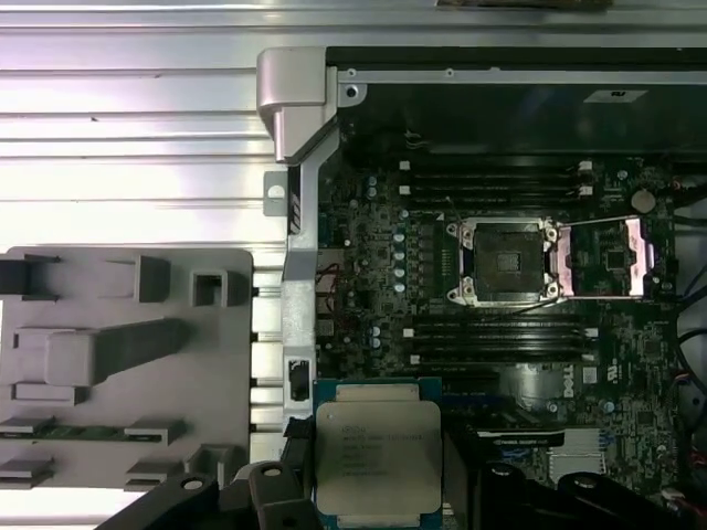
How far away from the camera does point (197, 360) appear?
37.8 centimetres

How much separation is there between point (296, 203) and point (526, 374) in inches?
9.83

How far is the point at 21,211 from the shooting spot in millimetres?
389

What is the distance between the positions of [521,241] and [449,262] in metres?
0.06

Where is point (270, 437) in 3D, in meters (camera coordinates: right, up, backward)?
(-0.073, -0.146, -0.380)

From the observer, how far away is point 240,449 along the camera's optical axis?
1.231ft

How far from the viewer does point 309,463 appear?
5.24 inches

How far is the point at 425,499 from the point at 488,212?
10.73 inches

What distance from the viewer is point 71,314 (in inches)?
14.91

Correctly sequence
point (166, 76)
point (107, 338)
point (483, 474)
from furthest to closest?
point (166, 76) > point (107, 338) > point (483, 474)

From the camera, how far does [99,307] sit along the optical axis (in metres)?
0.38

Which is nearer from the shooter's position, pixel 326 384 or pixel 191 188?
pixel 326 384

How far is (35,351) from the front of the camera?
0.37m

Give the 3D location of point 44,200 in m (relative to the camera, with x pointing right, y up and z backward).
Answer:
(-0.278, 0.063, -0.390)

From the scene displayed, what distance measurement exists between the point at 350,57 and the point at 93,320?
1.032 feet

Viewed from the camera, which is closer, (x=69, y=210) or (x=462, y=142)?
(x=462, y=142)

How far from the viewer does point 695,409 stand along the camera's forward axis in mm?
370

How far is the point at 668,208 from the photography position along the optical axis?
368 millimetres

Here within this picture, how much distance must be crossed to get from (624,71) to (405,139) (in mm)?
149

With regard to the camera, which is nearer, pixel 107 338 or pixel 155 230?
pixel 107 338

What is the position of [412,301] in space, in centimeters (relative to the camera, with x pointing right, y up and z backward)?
(5.0, -2.6, -36.6)

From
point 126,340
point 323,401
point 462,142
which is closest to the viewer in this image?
point 323,401

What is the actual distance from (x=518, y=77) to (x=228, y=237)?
266 mm
